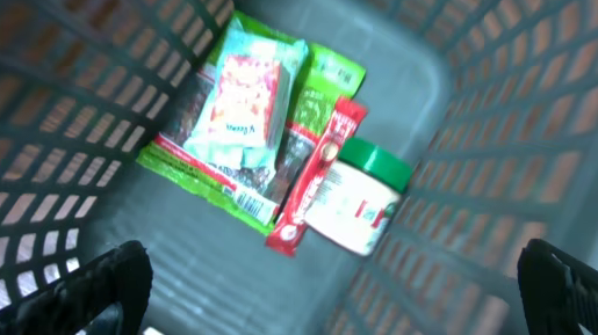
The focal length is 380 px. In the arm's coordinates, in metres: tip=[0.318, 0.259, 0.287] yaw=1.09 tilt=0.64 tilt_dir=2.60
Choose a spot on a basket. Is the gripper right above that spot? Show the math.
Basket: pixel (521, 81)
Going straight down, the gripper lands at: (323, 214)
Offset right in the image ≈ 0.128 m
Offset up in the image ≈ 0.092 m
Image right, in the arm's axes = (cos(yaw), sin(yaw)) = (cos(1.09), sin(1.09)) = (0.462, 0.887)
Image up, in the arm's axes = (-sin(yaw), cos(yaw)) = (-0.887, 0.462)
Move = offset right * image right + offset up * image up = 0.128 * (0.462, 0.887) + 0.092 * (-0.887, 0.462) = (-0.022, 0.156) m
Target = tip + move = (0.318, 0.259) + (-0.022, 0.156) = (0.296, 0.415) m
Length of the move = sqrt((-0.022)^2 + 0.156^2) = 0.158 m
Lined up (within 0.02 m)? 0.158 >= 0.02, so no
